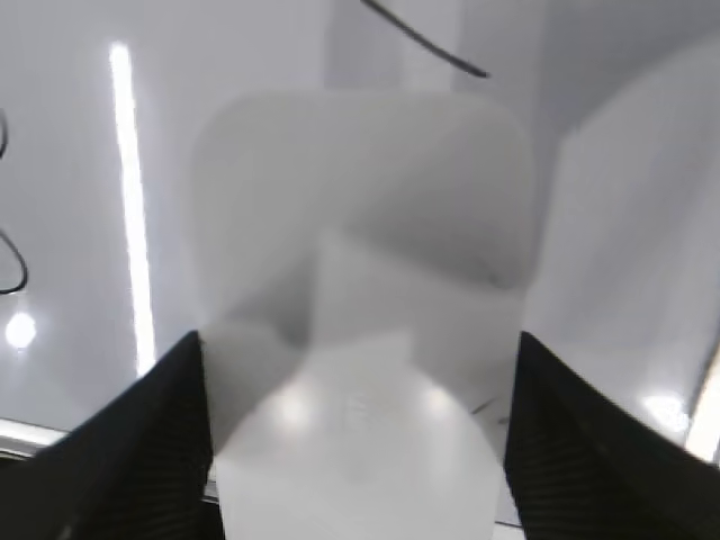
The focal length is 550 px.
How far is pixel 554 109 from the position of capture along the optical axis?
0.17 meters

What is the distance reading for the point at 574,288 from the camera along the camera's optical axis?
7.14 inches

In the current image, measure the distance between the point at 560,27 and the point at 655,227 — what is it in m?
0.07

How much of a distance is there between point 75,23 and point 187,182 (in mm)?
62

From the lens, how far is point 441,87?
0.17 m

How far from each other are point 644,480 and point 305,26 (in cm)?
15.0

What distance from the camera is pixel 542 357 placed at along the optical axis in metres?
0.10

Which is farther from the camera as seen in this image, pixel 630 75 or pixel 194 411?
pixel 630 75

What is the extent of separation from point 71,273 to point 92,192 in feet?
0.13

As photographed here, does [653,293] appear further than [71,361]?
No

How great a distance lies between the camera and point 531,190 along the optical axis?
173mm

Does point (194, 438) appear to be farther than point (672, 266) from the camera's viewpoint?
No

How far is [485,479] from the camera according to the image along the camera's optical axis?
0.12 metres

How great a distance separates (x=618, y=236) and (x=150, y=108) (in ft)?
0.52

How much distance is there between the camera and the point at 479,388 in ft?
0.35

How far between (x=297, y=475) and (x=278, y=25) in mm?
130

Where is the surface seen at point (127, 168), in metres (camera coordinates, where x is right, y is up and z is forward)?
(-0.085, 0.029, 0.200)

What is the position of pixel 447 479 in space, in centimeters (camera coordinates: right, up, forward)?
(1.7, -4.8, 11.5)

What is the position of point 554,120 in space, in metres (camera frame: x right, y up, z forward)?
(0.057, 0.038, 0.166)

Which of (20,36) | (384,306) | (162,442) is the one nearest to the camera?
(162,442)

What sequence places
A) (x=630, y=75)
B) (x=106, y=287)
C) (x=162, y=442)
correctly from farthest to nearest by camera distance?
(x=106, y=287) > (x=630, y=75) > (x=162, y=442)

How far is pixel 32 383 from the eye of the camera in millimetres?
249

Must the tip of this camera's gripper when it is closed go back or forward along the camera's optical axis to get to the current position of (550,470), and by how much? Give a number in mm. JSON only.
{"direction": "back", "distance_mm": 31}

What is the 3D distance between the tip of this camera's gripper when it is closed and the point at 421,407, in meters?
0.02

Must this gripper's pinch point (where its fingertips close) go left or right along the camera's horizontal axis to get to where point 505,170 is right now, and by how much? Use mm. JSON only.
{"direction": "right", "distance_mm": 46}

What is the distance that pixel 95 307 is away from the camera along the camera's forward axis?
0.23 metres

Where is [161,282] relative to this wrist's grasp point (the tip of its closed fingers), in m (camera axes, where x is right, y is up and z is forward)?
(-0.077, 0.012, 0.095)
